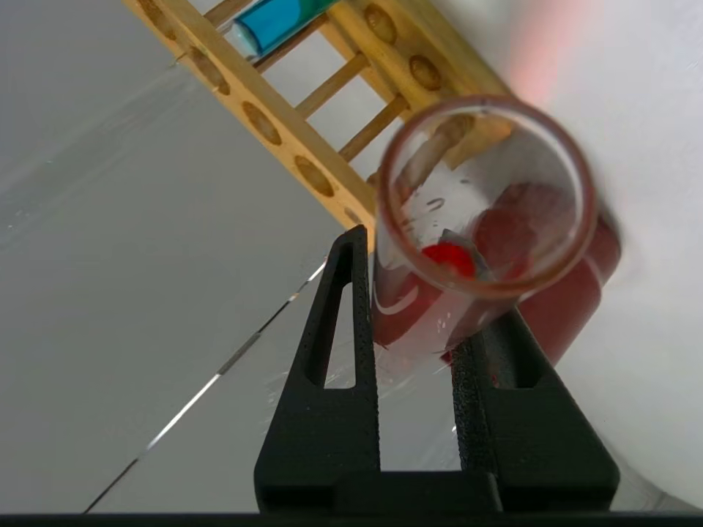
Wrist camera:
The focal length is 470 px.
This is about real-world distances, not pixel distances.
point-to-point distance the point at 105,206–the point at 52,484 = 0.212 m
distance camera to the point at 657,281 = 0.229 m
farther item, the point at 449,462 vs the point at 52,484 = the point at 449,462
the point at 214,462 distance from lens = 0.382 m
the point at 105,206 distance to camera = 0.374 m
